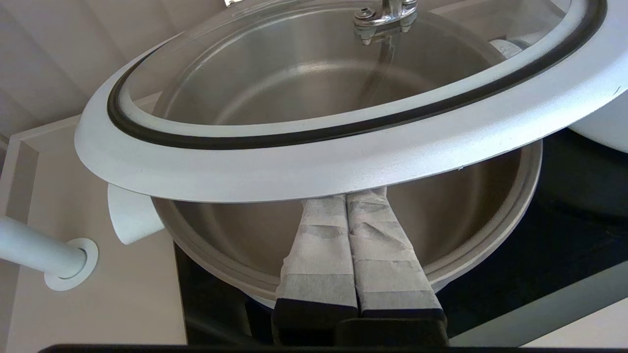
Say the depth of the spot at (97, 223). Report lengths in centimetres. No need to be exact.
37 cm.
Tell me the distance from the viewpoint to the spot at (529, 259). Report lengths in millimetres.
320 mm.
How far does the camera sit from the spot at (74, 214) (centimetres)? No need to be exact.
38 cm.
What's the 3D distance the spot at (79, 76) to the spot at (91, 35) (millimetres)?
63 mm.
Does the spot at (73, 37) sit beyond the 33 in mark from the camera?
No.
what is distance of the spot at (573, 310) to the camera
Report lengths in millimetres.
296 mm.
